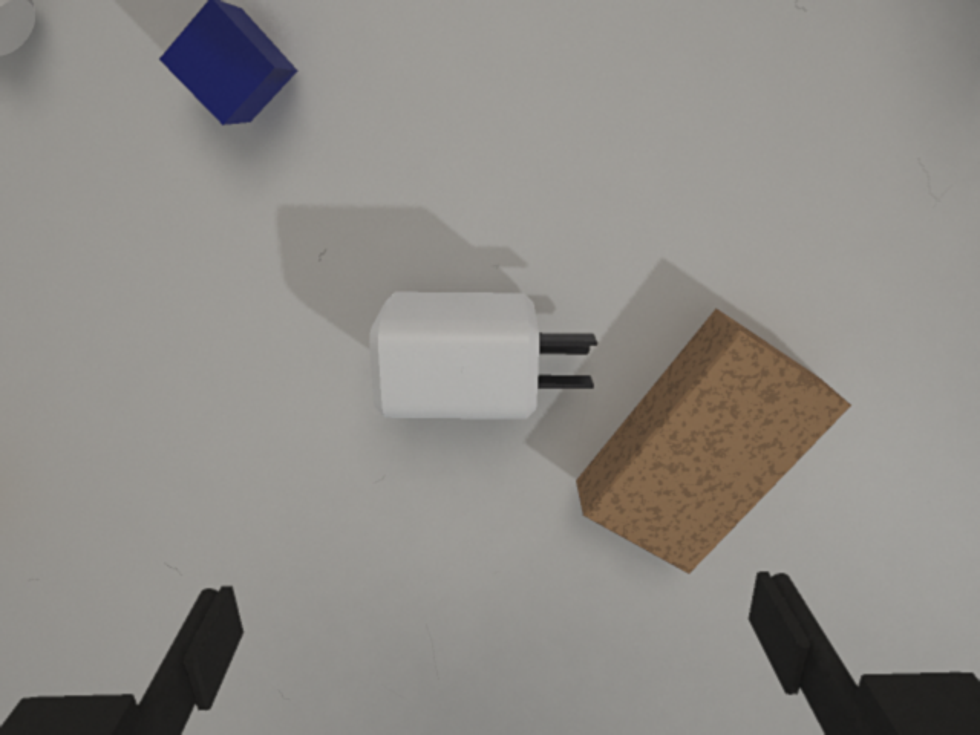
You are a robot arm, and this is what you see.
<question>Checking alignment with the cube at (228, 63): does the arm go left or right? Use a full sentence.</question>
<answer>From the hand's current position, the cube at (228, 63) is to the left.</answer>
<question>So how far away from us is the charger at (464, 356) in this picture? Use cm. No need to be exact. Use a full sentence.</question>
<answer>The scene depth at the charger at (464, 356) is 16 centimeters.</answer>
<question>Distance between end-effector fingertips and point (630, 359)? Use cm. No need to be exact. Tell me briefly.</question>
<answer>Distance from the fingertips to point (630, 359): 12 centimeters.</answer>
